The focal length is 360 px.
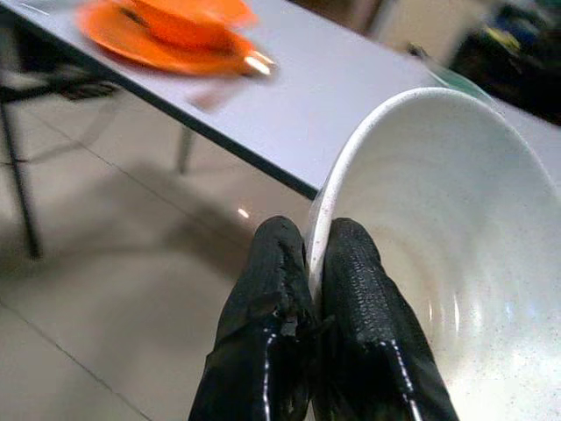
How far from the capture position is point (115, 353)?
2.764 feet

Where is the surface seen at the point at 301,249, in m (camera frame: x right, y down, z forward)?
(0.004, 0.010, 0.075)

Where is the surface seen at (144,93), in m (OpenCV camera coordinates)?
(-0.147, -0.120, 0.384)

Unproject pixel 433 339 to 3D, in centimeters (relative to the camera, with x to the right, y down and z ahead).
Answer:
(6.8, 6.0, 15.6)

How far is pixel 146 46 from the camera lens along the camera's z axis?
427mm

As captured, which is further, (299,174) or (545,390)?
(299,174)

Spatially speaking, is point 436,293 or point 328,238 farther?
point 436,293

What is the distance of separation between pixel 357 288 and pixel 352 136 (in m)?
0.04

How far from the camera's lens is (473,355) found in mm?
152

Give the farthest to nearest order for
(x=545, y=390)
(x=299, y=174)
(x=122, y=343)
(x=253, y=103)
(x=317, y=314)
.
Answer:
(x=122, y=343), (x=253, y=103), (x=299, y=174), (x=545, y=390), (x=317, y=314)

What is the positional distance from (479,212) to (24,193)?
92.9cm

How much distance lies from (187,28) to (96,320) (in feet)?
2.47

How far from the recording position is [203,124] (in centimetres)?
37.5

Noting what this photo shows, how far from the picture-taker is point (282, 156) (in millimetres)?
374

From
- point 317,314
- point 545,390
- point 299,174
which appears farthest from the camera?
point 299,174

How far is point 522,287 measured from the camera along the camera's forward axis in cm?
15.1

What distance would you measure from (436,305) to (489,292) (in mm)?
23

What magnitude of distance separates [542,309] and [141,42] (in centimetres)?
46.3

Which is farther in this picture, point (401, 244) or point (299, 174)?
point (299, 174)

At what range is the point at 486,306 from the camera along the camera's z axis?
156 millimetres

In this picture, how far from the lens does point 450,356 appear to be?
0.504 ft

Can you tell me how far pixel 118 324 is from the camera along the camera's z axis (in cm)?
87.9

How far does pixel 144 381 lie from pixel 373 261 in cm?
91.7
